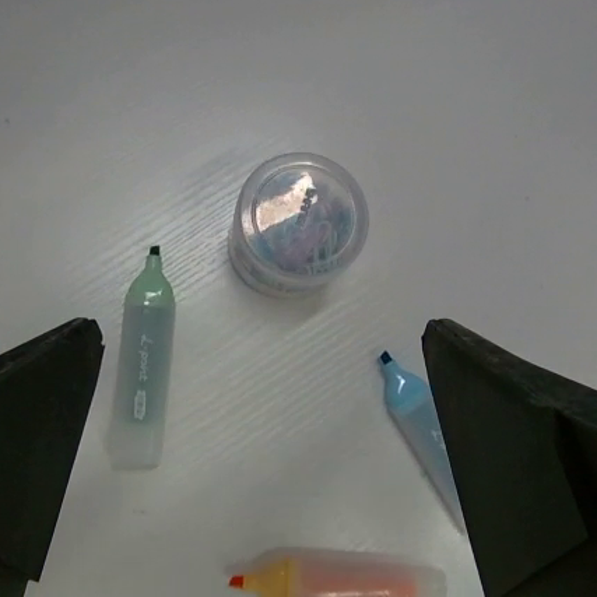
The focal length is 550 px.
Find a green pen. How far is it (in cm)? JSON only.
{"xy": [148, 311], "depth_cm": 25.3}
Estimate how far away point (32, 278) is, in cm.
25.8
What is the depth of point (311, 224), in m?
0.24
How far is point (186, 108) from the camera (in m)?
0.29
